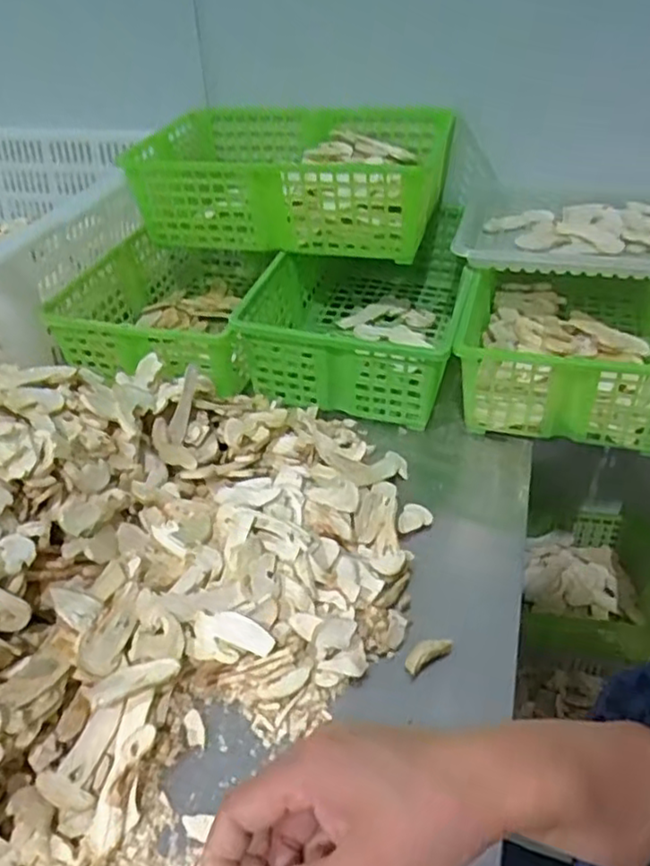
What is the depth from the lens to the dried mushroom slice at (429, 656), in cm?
48.3
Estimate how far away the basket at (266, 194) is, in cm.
82.1
